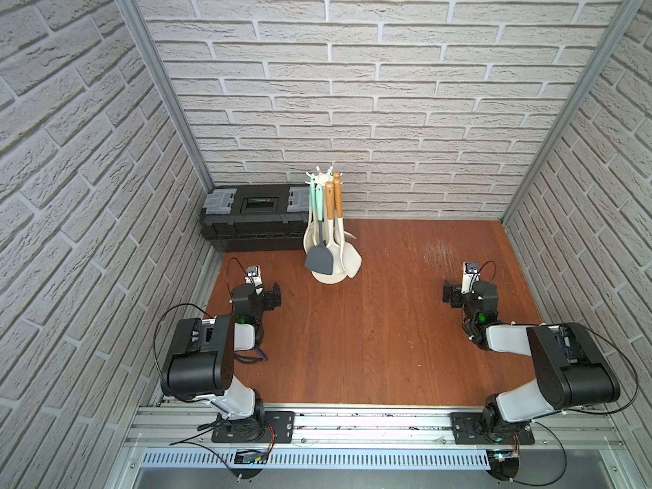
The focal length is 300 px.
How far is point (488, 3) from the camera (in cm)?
71.5
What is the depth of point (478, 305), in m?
0.747
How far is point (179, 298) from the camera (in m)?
0.964
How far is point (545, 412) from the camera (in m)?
0.538
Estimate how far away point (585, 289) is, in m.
0.846
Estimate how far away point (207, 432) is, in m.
0.610
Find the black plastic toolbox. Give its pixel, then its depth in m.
(233, 218), 0.985 m
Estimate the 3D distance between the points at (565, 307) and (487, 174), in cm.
52.3
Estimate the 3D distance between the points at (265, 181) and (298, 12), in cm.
55.4
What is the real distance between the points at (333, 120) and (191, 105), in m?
0.439
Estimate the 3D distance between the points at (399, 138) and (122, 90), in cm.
76.9
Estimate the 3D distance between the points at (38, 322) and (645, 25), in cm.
139.7
